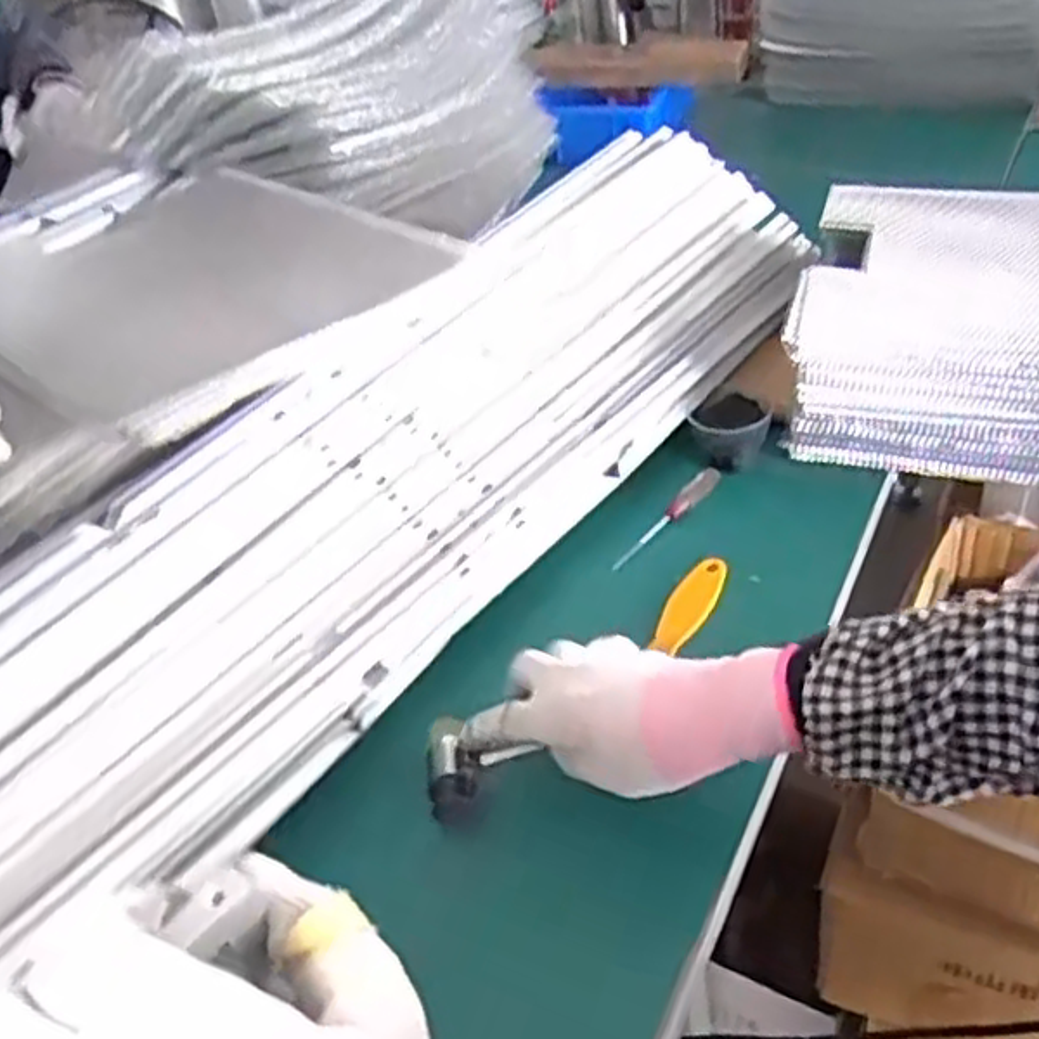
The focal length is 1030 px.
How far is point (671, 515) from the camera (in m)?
0.780
